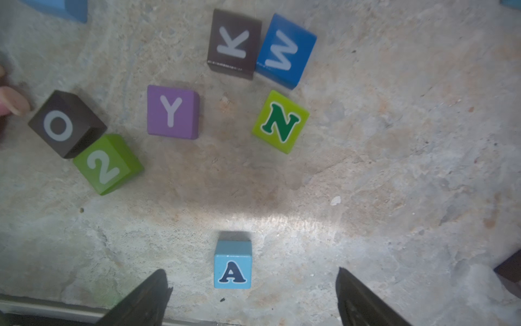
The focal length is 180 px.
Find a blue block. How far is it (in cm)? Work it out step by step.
Position in the image: (288, 44)
Edge pixels: (263, 43), (307, 61)
Apparent size = sqrt((307 - 263)^2 + (61 - 43)^2) = 48 px
Physical size: about 2.9 cm
Depth = focal length * physical size / apparent size = 180 * 2.9 / 48 = 10.9 cm
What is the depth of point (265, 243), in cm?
15.3
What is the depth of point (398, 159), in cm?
14.0
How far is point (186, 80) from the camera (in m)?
0.126
